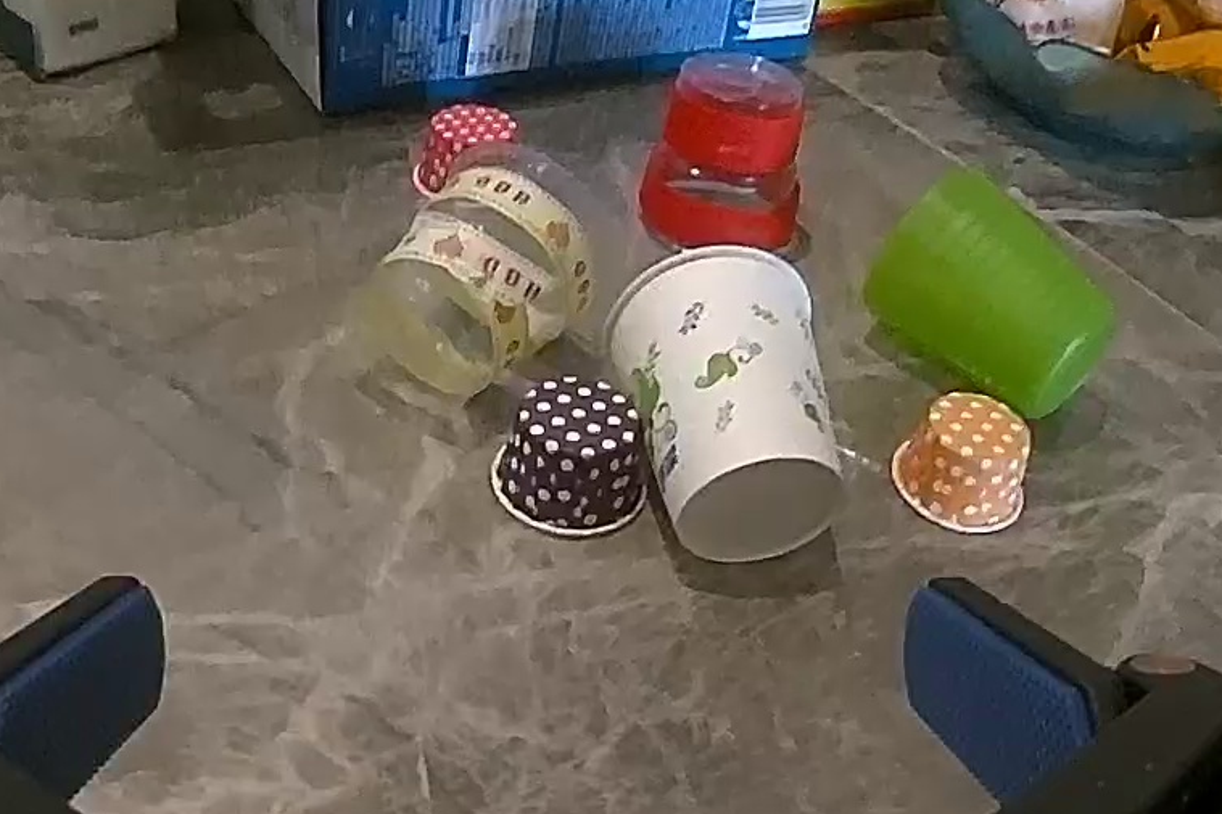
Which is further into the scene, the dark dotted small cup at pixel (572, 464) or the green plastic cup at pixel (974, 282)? green plastic cup
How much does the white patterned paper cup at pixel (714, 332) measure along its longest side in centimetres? 9.9
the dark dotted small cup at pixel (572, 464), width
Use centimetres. 4.6
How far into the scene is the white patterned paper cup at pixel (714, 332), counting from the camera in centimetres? 36.3
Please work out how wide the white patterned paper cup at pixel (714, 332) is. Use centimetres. 5.5
